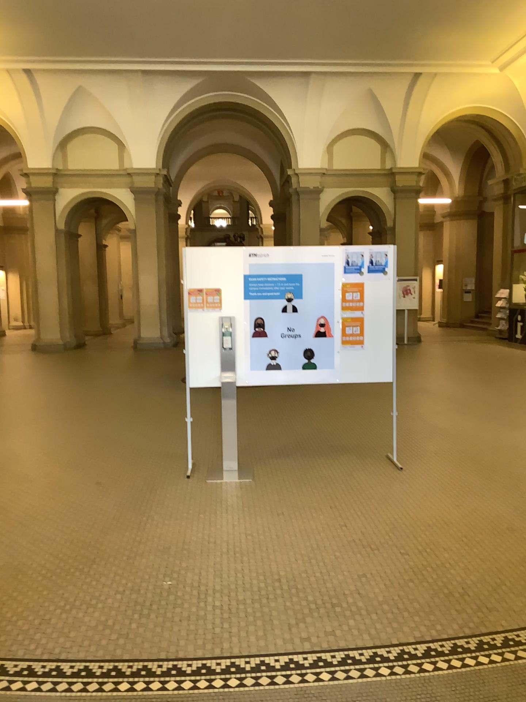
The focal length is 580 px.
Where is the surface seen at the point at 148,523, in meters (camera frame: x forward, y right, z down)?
(3.86, -0.76, 1.20)

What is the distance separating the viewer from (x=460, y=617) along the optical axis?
9.00 ft

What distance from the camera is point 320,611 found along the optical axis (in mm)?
2801

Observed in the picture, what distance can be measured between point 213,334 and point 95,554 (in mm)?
2091

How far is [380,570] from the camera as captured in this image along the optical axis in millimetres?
3201

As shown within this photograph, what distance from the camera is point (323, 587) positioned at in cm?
303

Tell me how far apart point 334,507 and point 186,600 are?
4.91 feet

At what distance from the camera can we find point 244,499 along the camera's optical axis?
4.30 meters

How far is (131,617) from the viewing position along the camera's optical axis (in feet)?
9.10

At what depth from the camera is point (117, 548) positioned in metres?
3.52

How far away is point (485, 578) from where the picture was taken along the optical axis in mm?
3092

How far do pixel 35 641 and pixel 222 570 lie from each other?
1008 mm

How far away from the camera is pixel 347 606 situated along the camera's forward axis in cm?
285

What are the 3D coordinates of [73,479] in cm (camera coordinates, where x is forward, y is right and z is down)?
(462, -150, 109)

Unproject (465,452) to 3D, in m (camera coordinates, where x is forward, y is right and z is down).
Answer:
(4.98, 1.75, 0.94)

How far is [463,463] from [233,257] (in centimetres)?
257
